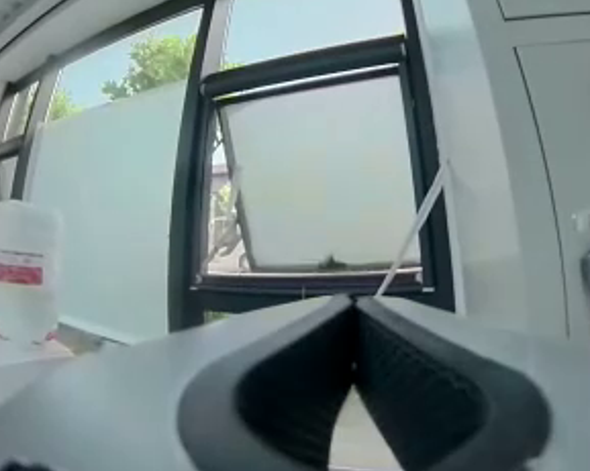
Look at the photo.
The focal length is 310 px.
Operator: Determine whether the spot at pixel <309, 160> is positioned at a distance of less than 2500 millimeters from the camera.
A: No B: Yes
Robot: B: Yes
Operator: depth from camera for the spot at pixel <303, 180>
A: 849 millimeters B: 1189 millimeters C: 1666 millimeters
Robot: B: 1189 millimeters
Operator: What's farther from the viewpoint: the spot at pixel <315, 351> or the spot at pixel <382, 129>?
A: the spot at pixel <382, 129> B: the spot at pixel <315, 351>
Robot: A: the spot at pixel <382, 129>
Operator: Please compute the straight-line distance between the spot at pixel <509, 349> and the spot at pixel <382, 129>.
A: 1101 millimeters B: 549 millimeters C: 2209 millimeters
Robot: A: 1101 millimeters
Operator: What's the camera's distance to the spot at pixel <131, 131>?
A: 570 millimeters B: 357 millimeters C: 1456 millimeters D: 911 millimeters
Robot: C: 1456 millimeters
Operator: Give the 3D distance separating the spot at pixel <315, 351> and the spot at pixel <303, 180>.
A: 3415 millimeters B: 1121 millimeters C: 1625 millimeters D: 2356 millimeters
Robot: B: 1121 millimeters
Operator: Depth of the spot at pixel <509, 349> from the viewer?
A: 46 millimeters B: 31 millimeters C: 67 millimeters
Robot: C: 67 millimeters
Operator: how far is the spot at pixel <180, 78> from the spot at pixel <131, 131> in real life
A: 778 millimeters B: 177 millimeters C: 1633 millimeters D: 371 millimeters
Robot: D: 371 millimeters
